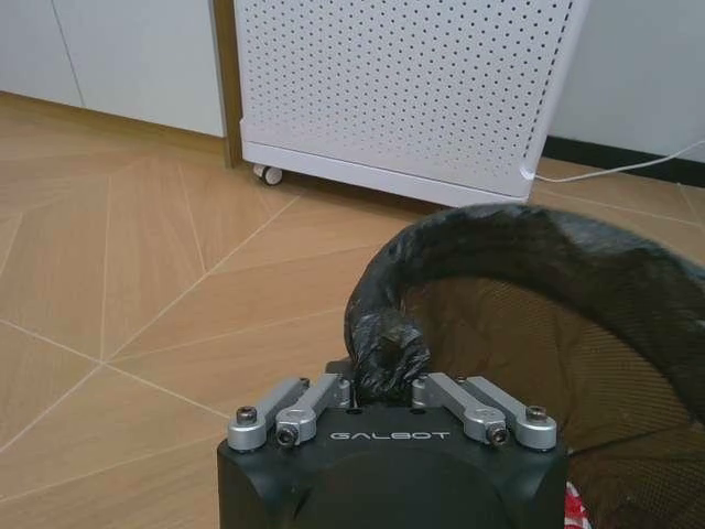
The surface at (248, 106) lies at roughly 80.8 cm from the camera.
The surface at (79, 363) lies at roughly 50.6 cm from the camera.
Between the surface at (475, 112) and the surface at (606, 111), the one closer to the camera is the surface at (475, 112).
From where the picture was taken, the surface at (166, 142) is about 103.1 cm away.
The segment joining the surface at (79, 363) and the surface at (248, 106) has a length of 52.9 cm.
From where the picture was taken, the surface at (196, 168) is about 94.9 cm away.
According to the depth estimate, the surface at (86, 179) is 87.4 cm from the camera.
